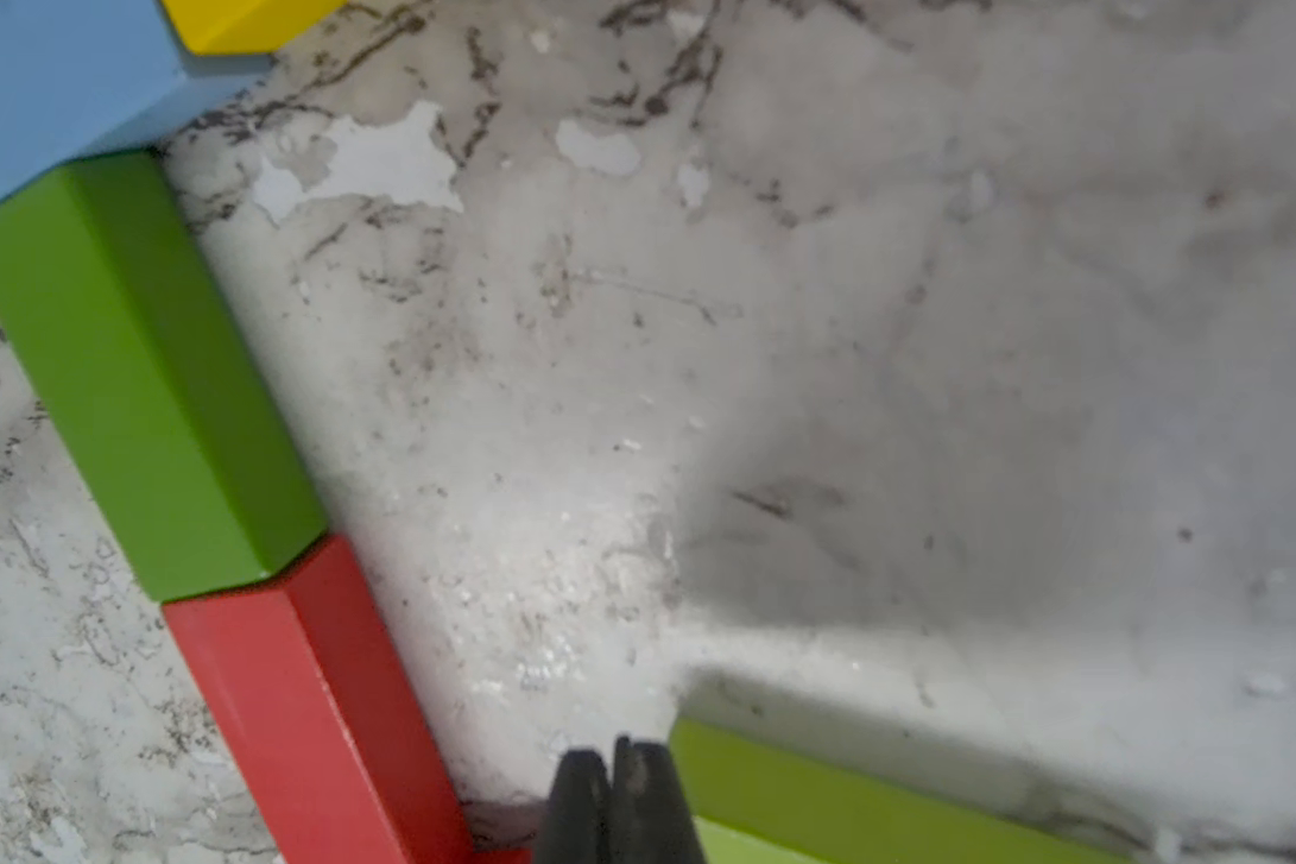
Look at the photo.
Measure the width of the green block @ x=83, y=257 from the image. Approx. 3.1 cm
